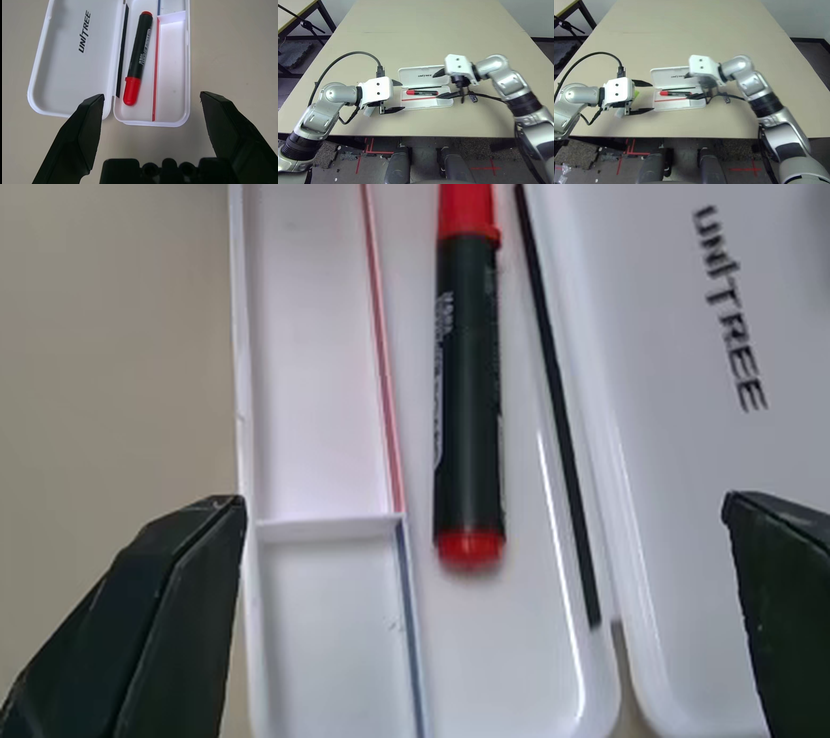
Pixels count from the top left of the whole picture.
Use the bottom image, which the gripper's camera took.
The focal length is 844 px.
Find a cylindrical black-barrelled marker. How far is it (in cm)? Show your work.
Location: (471, 374)
Edge pixels: (437, 362), (498, 362)
Size in pixels = 498 - 437 = 61 px
Real size ≈ 1.7 cm
Depth = focal length * real size / size in pixels = 844 * 1.7 / 61 = 23.5 cm
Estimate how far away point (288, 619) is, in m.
0.209
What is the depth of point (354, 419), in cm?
22.8
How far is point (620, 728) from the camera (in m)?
0.212
